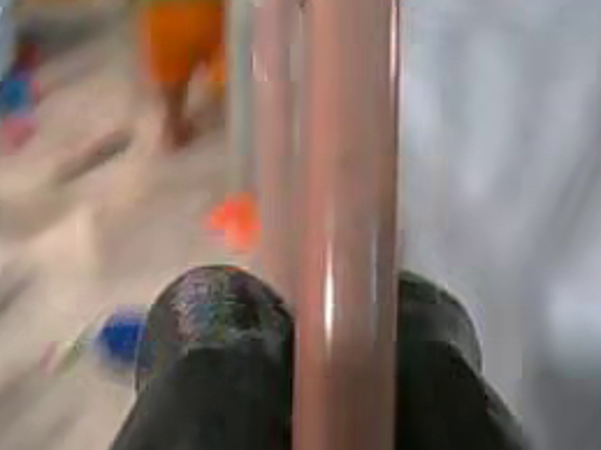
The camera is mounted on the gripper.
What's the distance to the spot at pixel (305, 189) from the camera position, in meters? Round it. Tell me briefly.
Close to 0.07 m.
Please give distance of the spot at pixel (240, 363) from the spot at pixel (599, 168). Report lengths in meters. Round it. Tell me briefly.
About 0.14 m apart.
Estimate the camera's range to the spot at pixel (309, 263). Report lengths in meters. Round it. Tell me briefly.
Estimated at 0.06 m.
